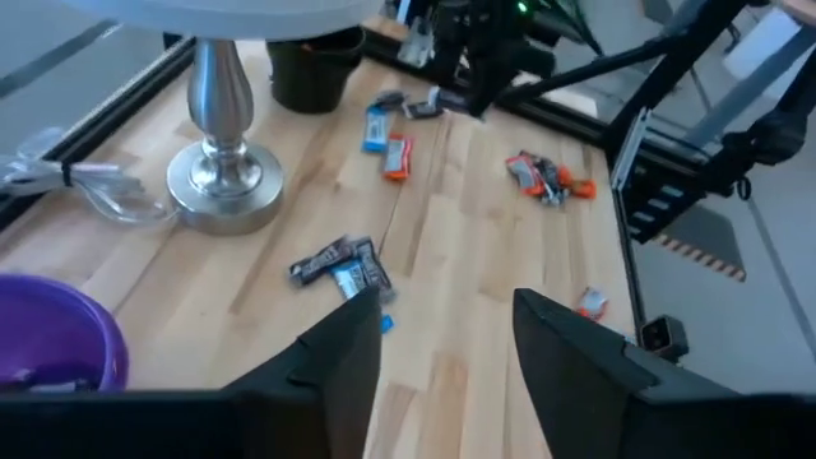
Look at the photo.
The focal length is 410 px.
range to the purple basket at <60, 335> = 32.2 cm.
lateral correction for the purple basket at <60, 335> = Left.
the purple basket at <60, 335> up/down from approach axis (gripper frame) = Down by 13.0 cm.
